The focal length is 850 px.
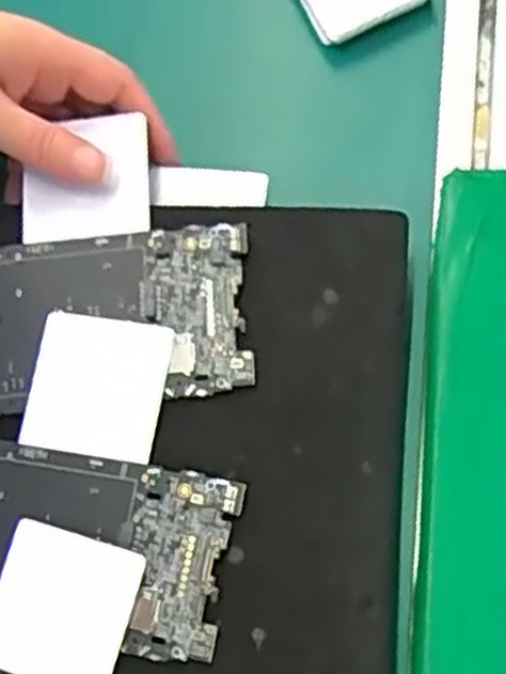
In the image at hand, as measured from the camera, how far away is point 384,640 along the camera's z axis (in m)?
0.305

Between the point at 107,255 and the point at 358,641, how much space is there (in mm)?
187

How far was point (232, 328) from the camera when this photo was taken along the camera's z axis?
1.157 ft

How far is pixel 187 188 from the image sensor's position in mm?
417

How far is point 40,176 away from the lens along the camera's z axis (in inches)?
15.78

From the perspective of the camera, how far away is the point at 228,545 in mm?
317

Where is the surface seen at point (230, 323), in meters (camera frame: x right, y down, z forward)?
(-0.009, -0.004, 0.354)

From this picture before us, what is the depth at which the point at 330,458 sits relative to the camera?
0.330 meters

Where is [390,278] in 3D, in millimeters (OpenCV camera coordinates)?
(57, -22, 363)

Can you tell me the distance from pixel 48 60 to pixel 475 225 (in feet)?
0.615

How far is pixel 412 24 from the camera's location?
17.79 inches

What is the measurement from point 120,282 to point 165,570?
12.2 cm

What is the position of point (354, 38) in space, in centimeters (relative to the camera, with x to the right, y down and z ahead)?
(4.8, -13.3, 43.2)

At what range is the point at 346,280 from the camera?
0.362 meters

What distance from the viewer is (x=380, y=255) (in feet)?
1.203

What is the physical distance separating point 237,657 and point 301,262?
0.162 m
